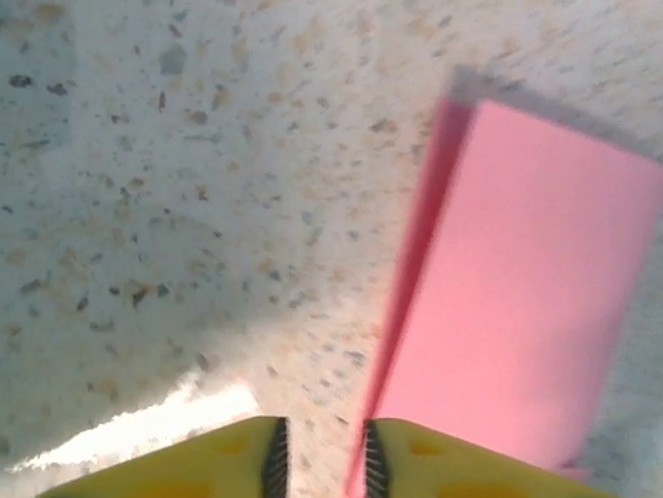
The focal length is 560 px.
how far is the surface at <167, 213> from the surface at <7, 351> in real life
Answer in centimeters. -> about 3.3 cm
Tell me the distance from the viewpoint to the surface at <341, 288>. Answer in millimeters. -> about 118 mm
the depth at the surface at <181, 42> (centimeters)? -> about 8.8 cm
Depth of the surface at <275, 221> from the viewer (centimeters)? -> about 10.5 cm
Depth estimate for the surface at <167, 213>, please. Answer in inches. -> about 3.7 in
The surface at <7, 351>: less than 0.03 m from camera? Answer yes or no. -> no
